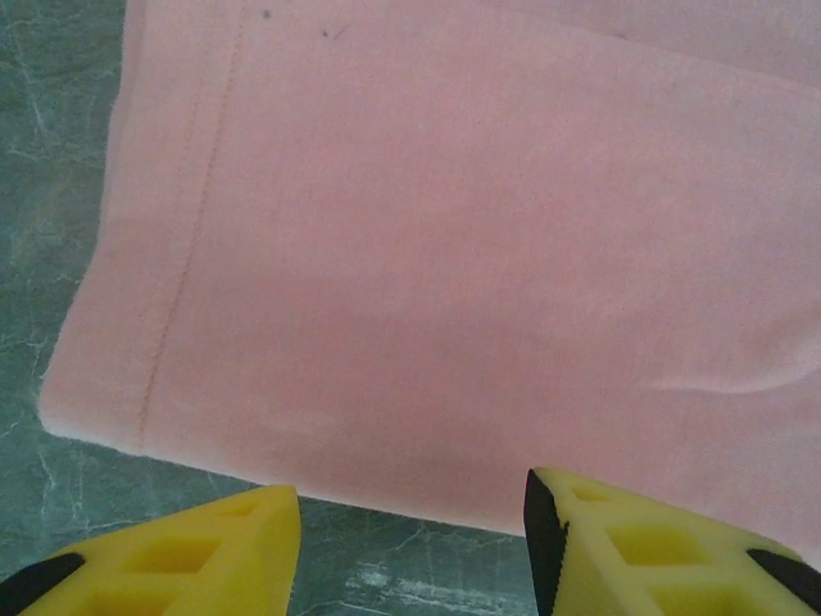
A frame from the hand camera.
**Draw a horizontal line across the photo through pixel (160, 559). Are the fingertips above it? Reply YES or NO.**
YES.

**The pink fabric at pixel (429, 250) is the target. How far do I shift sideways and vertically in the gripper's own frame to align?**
Right by 4 millimetres, then up by 28 millimetres.

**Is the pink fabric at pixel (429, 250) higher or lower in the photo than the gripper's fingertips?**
Higher.

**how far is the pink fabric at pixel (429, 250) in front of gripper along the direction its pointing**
About 56 millimetres.

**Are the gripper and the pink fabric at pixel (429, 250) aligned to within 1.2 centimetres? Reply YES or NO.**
NO.

